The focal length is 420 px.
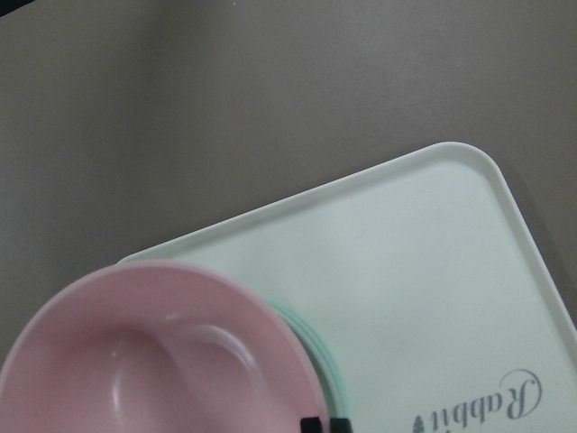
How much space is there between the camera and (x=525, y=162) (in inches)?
11.53

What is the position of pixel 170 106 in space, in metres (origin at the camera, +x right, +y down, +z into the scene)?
(-0.101, -0.092, 0.353)

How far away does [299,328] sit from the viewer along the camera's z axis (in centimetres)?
29.7

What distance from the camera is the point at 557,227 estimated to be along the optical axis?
0.922 feet

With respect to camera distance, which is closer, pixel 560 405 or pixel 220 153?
pixel 560 405

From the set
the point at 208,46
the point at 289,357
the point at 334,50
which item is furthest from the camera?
the point at 208,46

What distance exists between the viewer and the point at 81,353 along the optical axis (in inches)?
9.14

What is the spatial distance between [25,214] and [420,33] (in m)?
0.361

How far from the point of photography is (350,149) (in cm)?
31.8

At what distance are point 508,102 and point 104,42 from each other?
344 millimetres

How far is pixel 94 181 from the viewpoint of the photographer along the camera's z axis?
35.3 cm

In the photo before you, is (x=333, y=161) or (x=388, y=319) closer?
(x=388, y=319)

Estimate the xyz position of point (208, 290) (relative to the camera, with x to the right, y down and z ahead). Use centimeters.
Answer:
(-4.3, 4.0, 22.3)

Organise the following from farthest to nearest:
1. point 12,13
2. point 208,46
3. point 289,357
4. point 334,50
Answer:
point 12,13 > point 208,46 > point 334,50 > point 289,357

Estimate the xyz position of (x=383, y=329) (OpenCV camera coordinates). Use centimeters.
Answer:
(6.5, 7.9, 28.8)

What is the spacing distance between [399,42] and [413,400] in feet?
0.863

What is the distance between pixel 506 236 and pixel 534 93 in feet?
0.354

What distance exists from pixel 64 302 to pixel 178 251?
11.4 cm

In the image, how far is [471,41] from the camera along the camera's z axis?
0.316m

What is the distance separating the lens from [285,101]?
1.099 ft

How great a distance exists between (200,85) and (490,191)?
0.796ft

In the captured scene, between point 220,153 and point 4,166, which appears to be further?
point 4,166

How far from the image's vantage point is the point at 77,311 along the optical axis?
0.220 m
